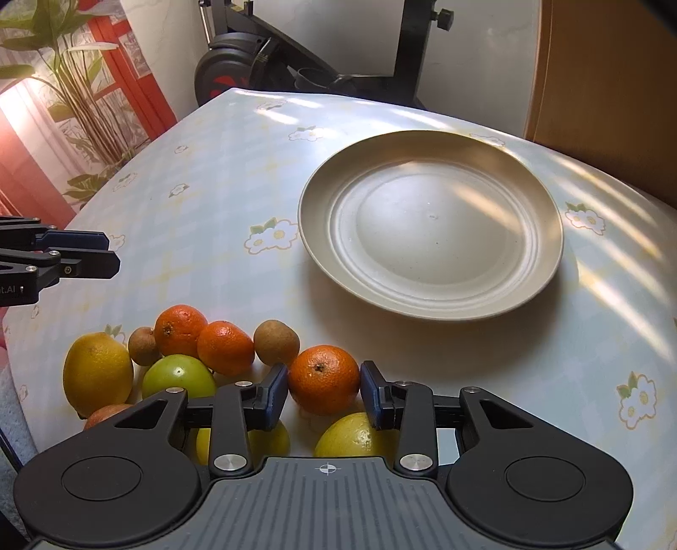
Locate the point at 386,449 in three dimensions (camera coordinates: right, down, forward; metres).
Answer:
(0.023, 0.057, 0.106)

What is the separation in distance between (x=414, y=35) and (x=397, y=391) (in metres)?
0.732

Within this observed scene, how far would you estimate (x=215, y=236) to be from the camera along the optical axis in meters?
0.267

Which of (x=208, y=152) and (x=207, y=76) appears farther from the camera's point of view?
(x=207, y=76)

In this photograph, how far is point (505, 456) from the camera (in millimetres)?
54

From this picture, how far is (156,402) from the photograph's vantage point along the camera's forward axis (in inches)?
3.10

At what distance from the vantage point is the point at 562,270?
0.185 meters

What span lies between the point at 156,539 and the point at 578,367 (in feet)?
0.721

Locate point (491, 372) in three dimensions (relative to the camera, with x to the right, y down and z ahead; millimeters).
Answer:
(98, 45, 163)

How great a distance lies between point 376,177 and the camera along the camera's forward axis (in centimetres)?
26.2

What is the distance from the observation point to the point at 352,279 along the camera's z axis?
200mm

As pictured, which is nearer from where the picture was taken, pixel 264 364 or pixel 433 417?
pixel 433 417

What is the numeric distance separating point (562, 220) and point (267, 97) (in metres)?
0.453

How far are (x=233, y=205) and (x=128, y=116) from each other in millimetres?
656

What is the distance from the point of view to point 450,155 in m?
0.253

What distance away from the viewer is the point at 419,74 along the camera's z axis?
1.891 ft

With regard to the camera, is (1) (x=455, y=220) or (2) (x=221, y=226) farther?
(2) (x=221, y=226)
